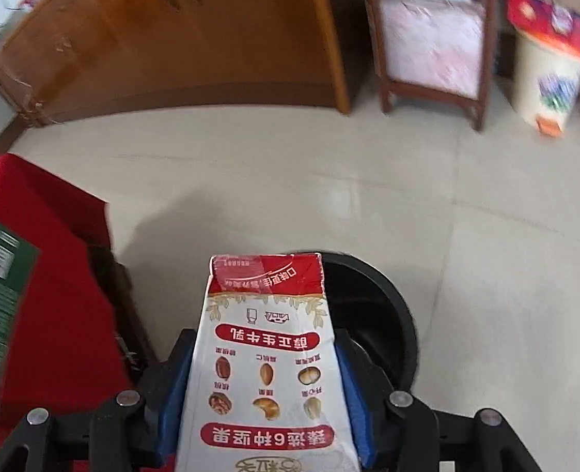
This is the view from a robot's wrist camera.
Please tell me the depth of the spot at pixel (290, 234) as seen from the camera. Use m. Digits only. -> 0.707
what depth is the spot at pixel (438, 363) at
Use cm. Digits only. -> 48.6
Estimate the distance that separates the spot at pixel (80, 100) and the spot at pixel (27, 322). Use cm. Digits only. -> 161.2
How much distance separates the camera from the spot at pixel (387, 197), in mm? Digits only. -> 705
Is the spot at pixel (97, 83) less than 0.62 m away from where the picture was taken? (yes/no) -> No.
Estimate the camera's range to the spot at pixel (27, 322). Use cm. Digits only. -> 24.5
